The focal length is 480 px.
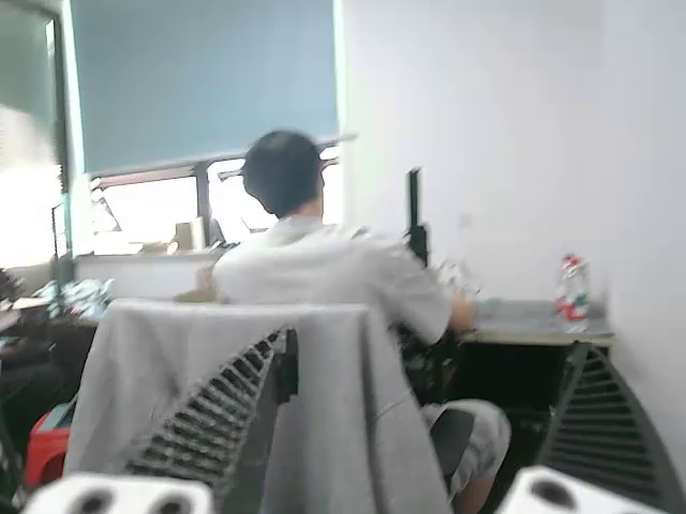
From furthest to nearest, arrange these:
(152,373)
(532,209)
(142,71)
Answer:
(142,71)
(532,209)
(152,373)

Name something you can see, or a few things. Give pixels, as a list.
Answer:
- table (525, 323)

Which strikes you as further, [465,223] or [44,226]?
[44,226]

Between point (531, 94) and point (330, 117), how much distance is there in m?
0.81

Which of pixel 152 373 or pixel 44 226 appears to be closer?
pixel 152 373

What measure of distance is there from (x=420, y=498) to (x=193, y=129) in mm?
2223

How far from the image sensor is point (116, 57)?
2572 millimetres

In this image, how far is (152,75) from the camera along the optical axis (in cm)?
246.8

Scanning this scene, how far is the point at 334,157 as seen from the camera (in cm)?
205.4

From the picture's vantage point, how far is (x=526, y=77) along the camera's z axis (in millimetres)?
1680

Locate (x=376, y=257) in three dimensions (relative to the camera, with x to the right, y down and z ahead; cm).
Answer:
(4.3, 0.0, 81.0)

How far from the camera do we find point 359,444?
1.857ft

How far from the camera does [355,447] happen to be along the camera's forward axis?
56.7 centimetres

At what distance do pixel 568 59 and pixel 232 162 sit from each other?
58.67 inches

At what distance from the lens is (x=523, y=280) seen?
1740mm

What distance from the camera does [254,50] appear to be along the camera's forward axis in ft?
7.18

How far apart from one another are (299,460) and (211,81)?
2.12 meters

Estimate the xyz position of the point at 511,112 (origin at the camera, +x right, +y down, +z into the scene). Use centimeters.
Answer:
(56.6, -51.0, 171.1)
